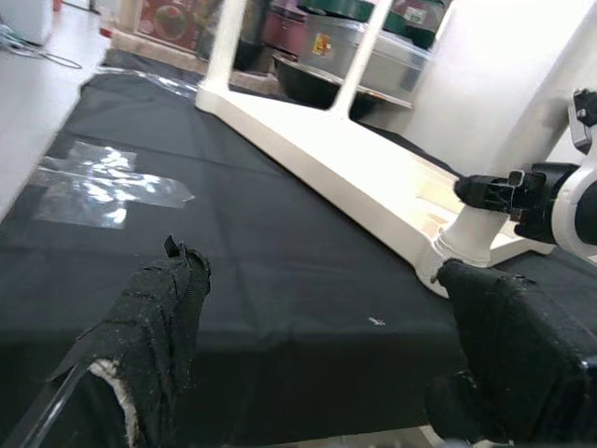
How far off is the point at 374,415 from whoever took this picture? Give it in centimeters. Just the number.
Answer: 28.2
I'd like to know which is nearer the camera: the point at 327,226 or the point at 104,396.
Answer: point at 104,396
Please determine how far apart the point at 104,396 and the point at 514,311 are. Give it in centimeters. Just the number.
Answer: 7.5
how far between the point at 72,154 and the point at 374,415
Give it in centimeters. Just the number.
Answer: 34.2
